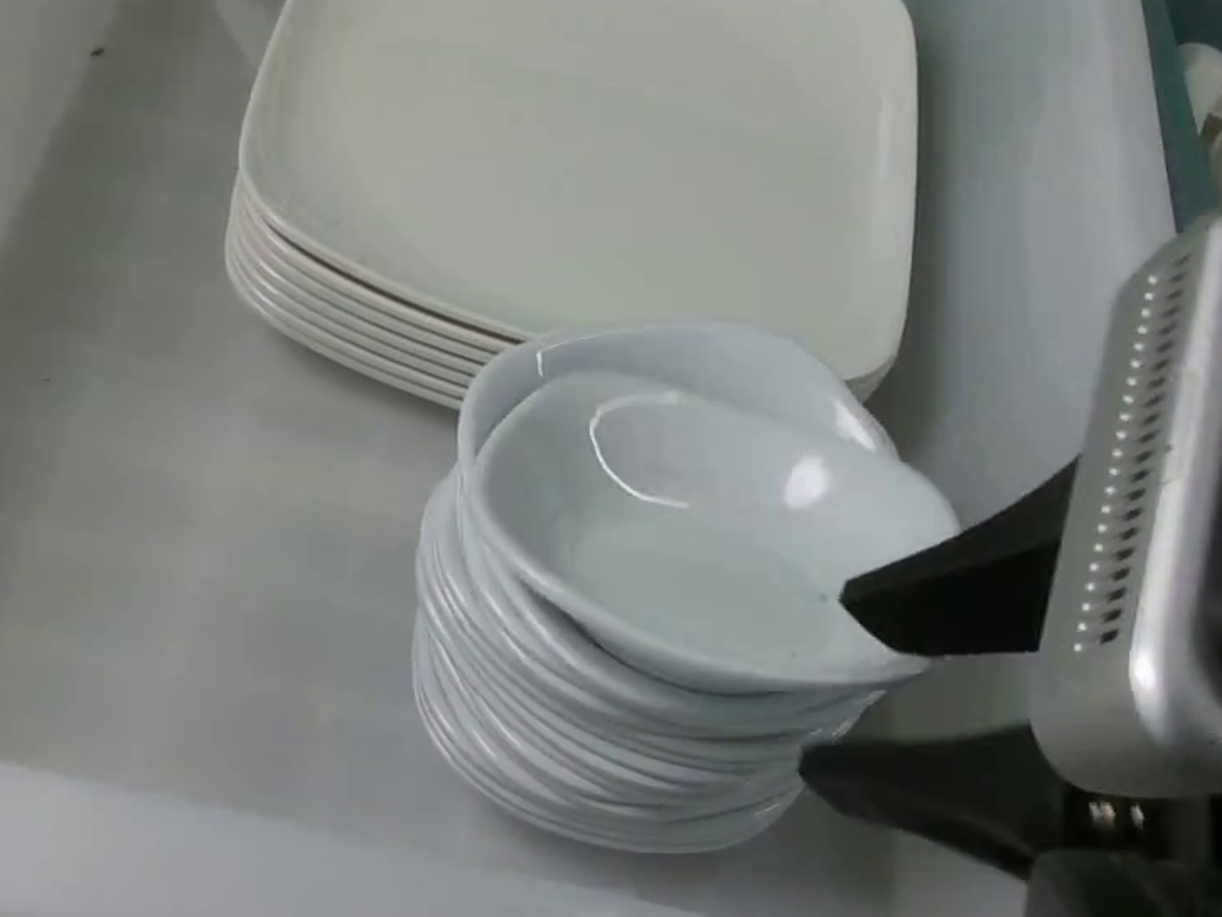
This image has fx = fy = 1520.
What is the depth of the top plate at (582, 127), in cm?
56.1
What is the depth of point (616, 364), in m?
0.429
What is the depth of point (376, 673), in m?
0.485
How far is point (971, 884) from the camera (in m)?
0.449
